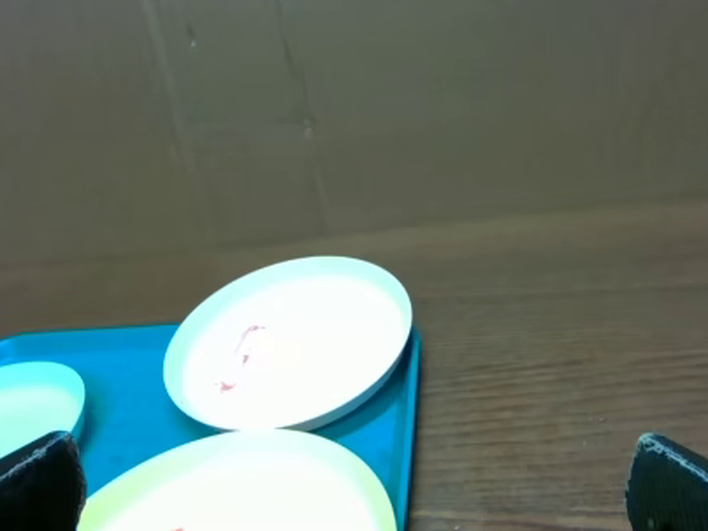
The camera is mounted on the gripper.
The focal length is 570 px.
What distance is the point at column 508, row 387 from the camera at? (Unit: millimeters)
=> about 374 mm
Looking at this photo, what's the depth of the point at column 158, row 340? (Unit: millimeters)
=> about 491 mm
How far into the scene is the point at column 101, row 377, counting from the camera? (Unit: millimeters)
=> about 467 mm
The point at column 376, row 241 and the point at column 575, row 426: which is further from the camera?
=> the point at column 376, row 241
